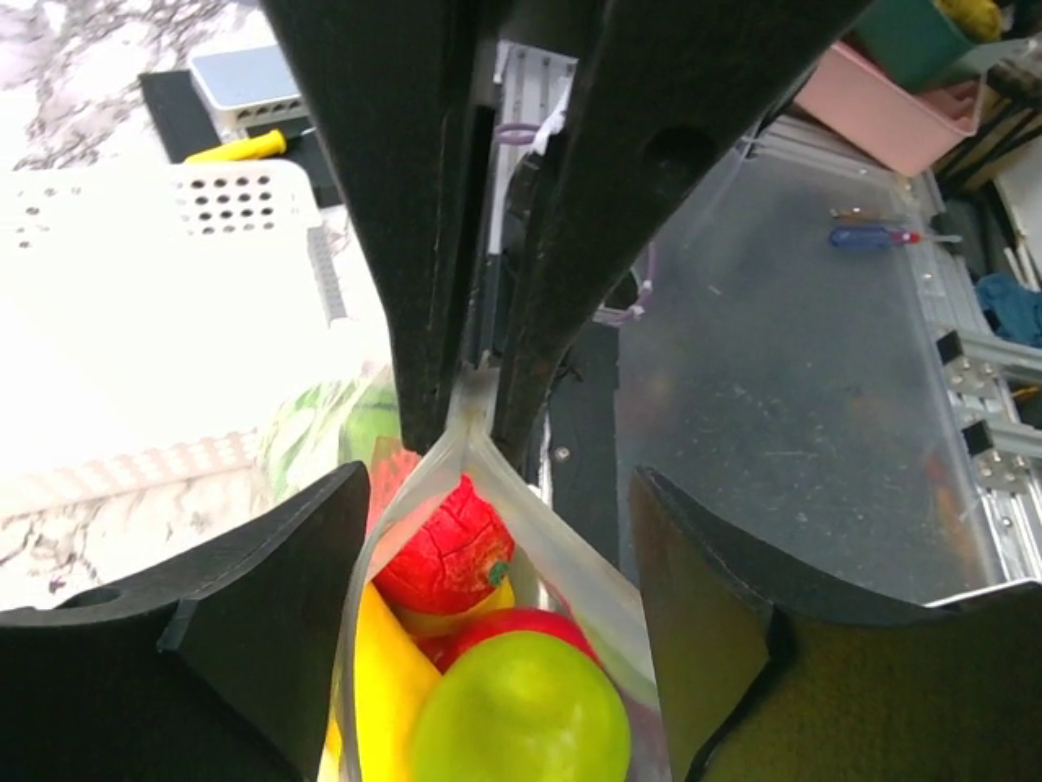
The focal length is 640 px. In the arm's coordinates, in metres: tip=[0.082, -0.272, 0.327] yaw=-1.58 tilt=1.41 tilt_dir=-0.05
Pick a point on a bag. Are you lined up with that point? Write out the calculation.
Bag: pixel (559, 574)
Spot straight below the gripper: (497, 479)
Error right in the picture ≈ 0.012 m
Error up in the picture ≈ -0.023 m
Picture right, in the arm's axes = (cos(yaw), sin(yaw)) = (cos(-1.58), sin(-1.58)) = (-0.009, -1.000)
Picture up, in the arm's axes = (-sin(yaw), cos(yaw)) = (1.000, -0.009)
Move = error right · picture right + error up · picture up = 0.012 · (-0.009, -1.000) + (-0.023) · (1.000, -0.009) = (-0.023, -0.012) m
Goal = tip + move = (0.082, -0.272) + (-0.023, -0.012) = (0.059, -0.284) m
Length of the move = √((-0.023)² + (-0.012)²) = 0.026 m
Lined up (within 0.02 m)? 0.026 ≥ 0.02, so no
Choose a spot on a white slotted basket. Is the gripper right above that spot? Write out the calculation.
White slotted basket: pixel (171, 294)
Spot straight below the gripper: (497, 479)
Error right in the picture ≈ -0.198 m
Error up in the picture ≈ 0.256 m
Picture right, in the arm's axes = (cos(yaw), sin(yaw)) = (cos(-1.58), sin(-1.58)) = (-0.009, -1.000)
Picture up, in the arm's axes = (-sin(yaw), cos(yaw)) = (1.000, -0.009)
Move = error right · picture right + error up · picture up = -0.198 · (-0.009, -1.000) + 0.256 · (1.000, -0.009) = (0.258, 0.196) m
Goal = tip + move = (0.082, -0.272) + (0.258, 0.196) = (0.340, -0.076) m
Length of the move = √(0.258² + 0.196²) = 0.324 m
Lined up (within 0.02 m)? 0.324 ≥ 0.02, so no
